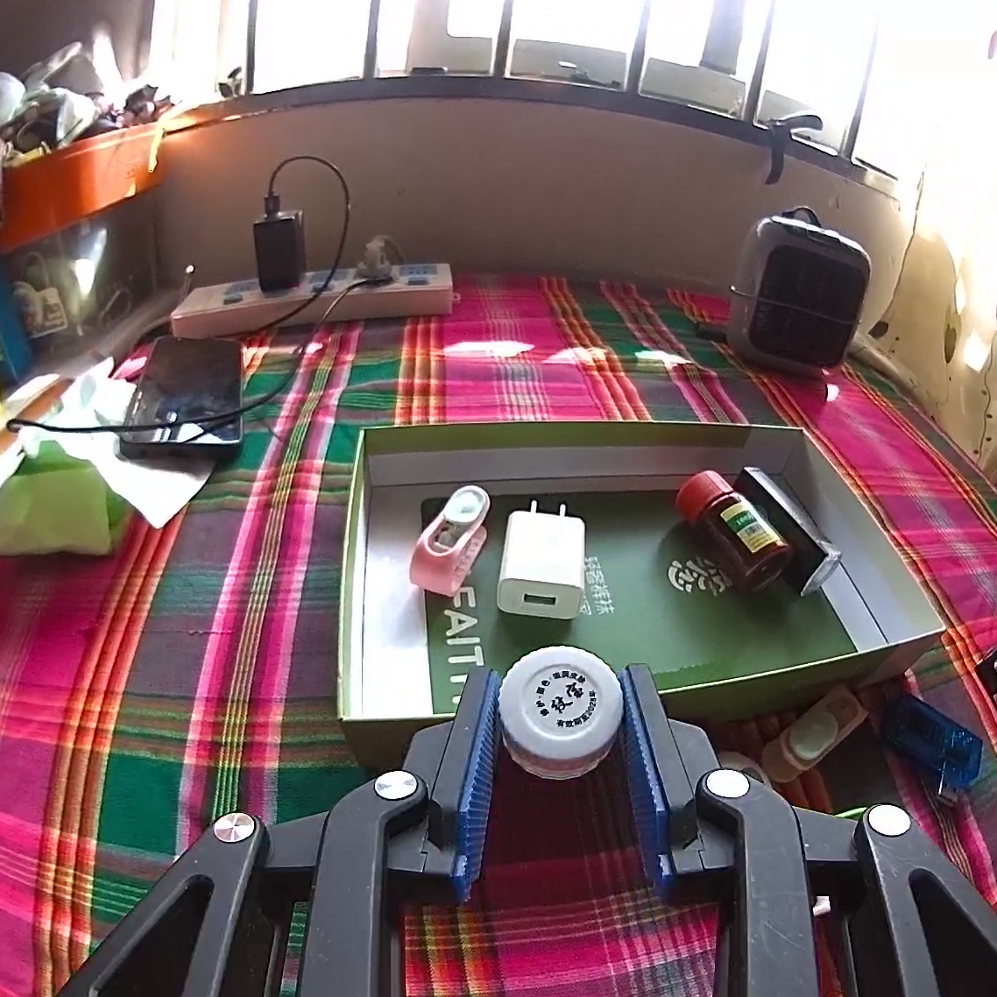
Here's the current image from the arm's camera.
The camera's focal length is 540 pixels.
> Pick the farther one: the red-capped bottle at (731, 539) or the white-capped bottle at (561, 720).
red-capped bottle
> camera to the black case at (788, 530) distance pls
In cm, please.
23.7
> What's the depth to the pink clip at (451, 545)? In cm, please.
21.2
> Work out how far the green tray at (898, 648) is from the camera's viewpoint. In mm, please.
183
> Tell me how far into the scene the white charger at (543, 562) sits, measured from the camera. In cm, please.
20.6
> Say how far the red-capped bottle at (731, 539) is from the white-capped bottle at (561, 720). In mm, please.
144
